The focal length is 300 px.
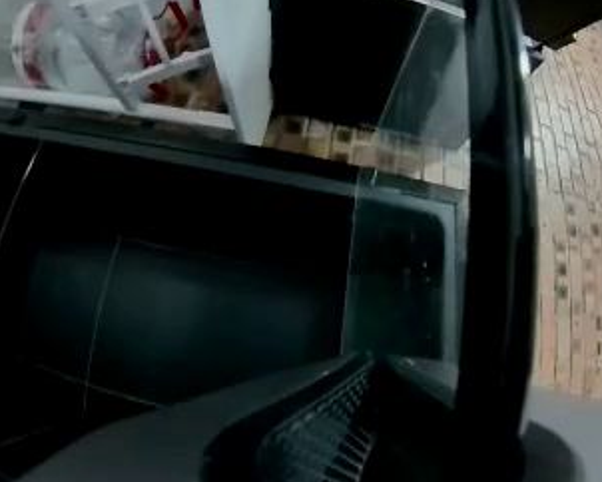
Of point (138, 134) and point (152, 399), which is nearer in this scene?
point (138, 134)

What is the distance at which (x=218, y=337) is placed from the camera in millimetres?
533

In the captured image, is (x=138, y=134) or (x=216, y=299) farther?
(x=216, y=299)

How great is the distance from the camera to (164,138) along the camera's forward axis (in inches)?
10.92

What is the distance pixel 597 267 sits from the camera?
25.08 inches

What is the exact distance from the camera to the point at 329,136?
70.7 cm

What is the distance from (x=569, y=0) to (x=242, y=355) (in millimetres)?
738

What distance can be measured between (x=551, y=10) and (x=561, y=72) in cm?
97.7

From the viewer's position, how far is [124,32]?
1.650 ft

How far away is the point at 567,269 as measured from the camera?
0.637 metres

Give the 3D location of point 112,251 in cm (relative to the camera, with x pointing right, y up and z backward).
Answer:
(-35.5, -2.5, -55.3)

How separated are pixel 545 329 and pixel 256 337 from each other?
2.311 ft

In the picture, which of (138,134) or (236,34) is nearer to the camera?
(138,134)

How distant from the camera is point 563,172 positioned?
70.4 centimetres

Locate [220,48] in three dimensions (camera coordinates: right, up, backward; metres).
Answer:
(-0.106, 0.225, -0.324)

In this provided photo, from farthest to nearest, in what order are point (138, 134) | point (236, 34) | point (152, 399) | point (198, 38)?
point (198, 38) > point (152, 399) > point (236, 34) > point (138, 134)

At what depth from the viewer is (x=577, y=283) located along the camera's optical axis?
0.629 m

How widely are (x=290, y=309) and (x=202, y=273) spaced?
169 millimetres

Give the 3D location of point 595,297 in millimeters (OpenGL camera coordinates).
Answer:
(846, -198, -618)

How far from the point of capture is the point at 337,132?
70.9 centimetres

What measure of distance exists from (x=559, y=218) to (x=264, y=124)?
0.862 m

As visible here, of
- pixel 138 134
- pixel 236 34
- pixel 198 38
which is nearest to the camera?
pixel 138 134

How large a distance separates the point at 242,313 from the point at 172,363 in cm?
15.2
